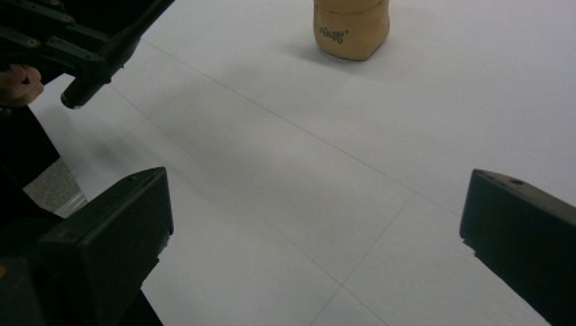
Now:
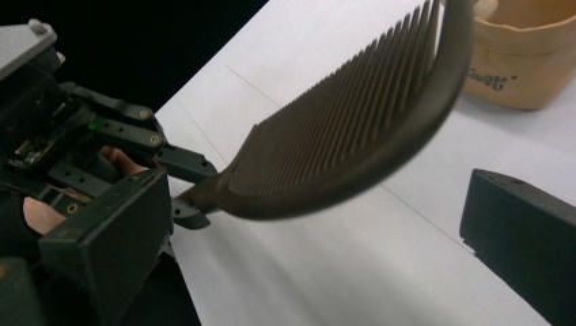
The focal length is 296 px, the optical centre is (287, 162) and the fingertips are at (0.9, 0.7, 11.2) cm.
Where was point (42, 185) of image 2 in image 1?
out of view
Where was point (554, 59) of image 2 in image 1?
[365, 16]
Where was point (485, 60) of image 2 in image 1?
[330, 20]
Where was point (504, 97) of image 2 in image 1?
[344, 49]
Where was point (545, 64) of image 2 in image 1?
[361, 20]
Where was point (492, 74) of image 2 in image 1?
[335, 30]
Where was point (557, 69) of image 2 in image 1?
[368, 27]
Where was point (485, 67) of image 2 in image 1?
[331, 25]
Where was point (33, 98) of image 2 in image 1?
out of view
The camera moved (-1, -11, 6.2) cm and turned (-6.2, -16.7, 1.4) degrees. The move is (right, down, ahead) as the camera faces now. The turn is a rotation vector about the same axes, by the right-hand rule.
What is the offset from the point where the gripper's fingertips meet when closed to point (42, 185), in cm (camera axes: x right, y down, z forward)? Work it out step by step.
In image 1: out of view, so can't triangulate
Depth: about 15.9 cm
Right of the camera = (x - centre x) * depth / focal length = (42 - 287) * 15.9 / 296 = -13.2 cm
Down from the camera = (y - centre y) * depth / focal length = (185 - 162) * 15.9 / 296 = 1.2 cm
From the fingertips = (right, down, depth) - fingertips = (-13.2, 1.2, 15.9) - (0.9, 0.7, 11.2) = (-14.1, 0.5, 4.7) cm
Is that point where the fingertips would close? no
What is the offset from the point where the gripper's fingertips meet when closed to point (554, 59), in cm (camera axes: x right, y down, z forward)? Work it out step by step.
In image 1: (365, 16)
Lens distortion: small
Corrected for the turn = (365, 16) rotated by (6.2, 16.7, -1.4) degrees = (473, -54)
Parallax in y = -54 - 59 = -113 px
Pixels from centre = -54 - 162 = -216 px
Depth = (focal length * move down - pixels from centre * move ahead) / parallax = (296 * (-11) - (-216) * 6.2) / (-113) = (-3256 - (-1339.2)) / (-113) = -1916.8 / (-113) = 17.0 cm
Right of the camera: about 15.5 cm
Down from the camera: about -6.0 cm
From the fingertips = (right, down, depth) - fingertips = (15.5, -6.0, 17.0) - (0.9, 0.7, 11.2) = (14.6, -6.7, 5.8) cm
Is that point where the fingertips would close? no
